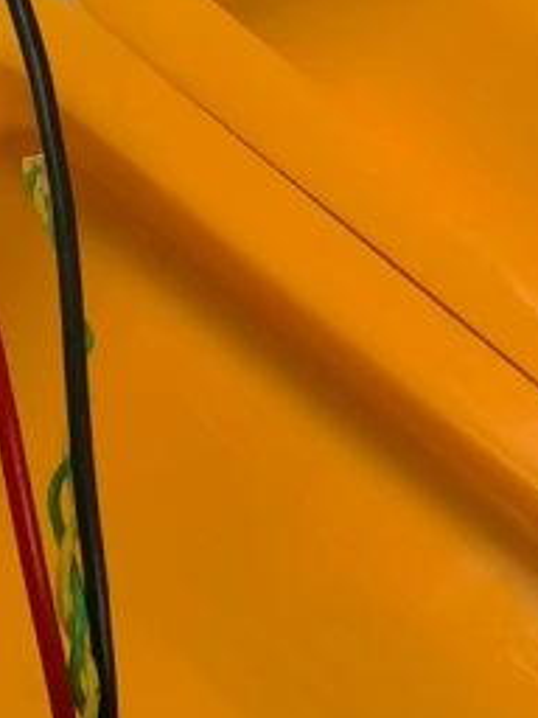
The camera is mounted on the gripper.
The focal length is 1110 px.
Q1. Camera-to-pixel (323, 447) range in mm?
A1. Estimated at 273 mm.

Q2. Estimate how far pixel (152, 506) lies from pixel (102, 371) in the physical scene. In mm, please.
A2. I get 35 mm.

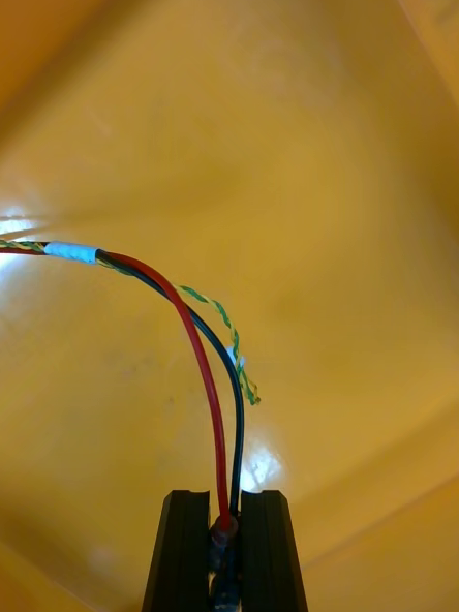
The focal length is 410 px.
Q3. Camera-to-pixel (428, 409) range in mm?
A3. Estimated at 202 mm.

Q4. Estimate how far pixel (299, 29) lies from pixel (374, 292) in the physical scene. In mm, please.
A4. I get 108 mm.

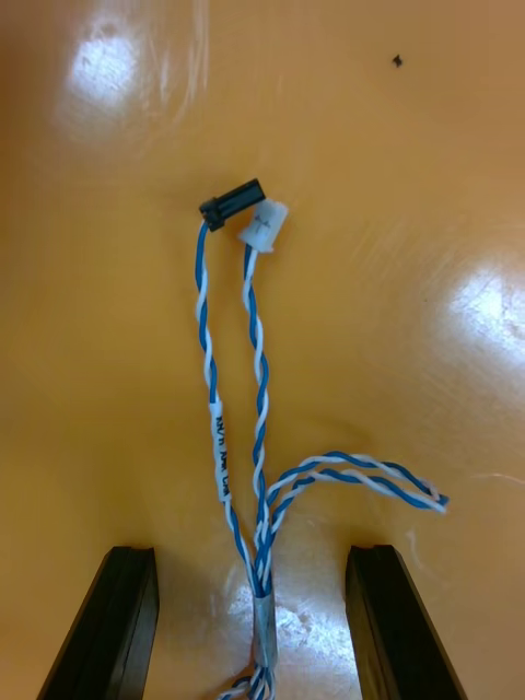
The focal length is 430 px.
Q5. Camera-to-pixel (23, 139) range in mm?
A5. Estimated at 79 mm.

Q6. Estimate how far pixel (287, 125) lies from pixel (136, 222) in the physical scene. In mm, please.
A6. I get 34 mm.

